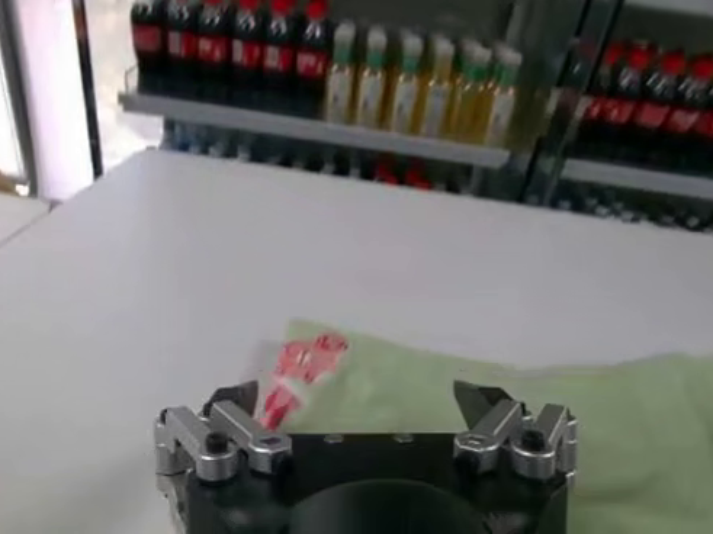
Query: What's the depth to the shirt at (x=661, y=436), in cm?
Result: 29.6
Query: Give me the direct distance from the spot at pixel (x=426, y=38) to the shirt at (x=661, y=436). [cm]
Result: 103.6
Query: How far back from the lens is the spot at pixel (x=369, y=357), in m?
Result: 0.317
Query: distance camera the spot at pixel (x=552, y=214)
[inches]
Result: 23.6
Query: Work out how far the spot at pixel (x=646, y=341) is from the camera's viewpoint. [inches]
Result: 15.6
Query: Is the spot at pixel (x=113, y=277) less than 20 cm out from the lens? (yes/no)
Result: no
